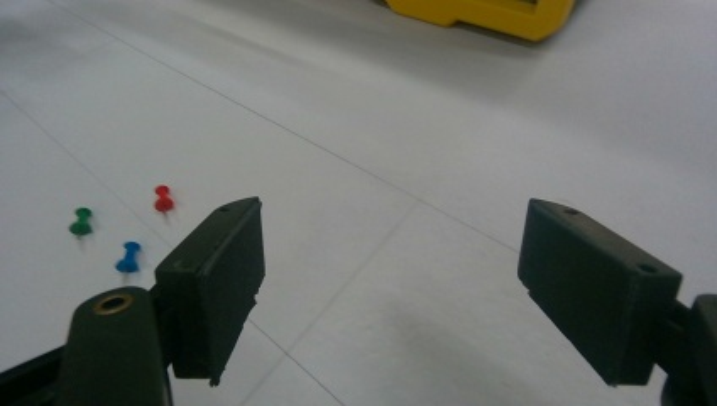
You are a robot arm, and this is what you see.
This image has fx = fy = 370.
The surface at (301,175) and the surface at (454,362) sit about 120 mm from each other.
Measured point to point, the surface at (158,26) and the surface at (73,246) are 231 mm apart.
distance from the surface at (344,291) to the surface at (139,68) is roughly 251 mm
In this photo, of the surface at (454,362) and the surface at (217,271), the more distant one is the surface at (454,362).
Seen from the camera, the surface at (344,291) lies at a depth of 157 mm.
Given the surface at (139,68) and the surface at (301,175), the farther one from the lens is the surface at (139,68).
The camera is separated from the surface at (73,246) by 184 mm.
